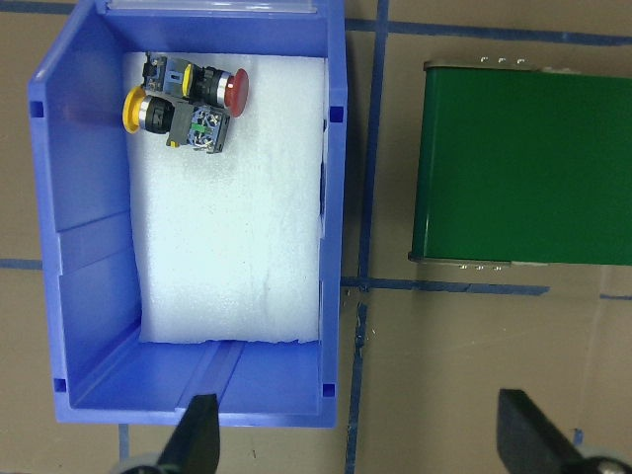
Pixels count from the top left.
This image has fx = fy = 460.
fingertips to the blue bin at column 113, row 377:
27.8 cm
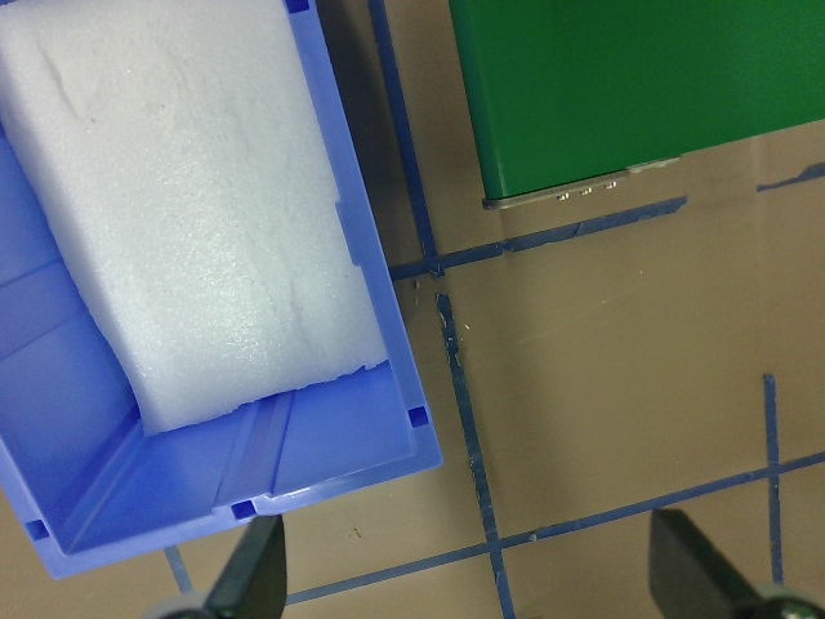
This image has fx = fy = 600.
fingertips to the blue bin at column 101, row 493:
25.2 cm
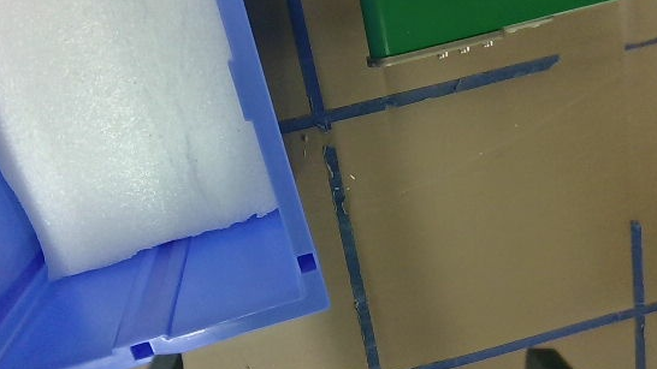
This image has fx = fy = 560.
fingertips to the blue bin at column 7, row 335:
25.1 cm
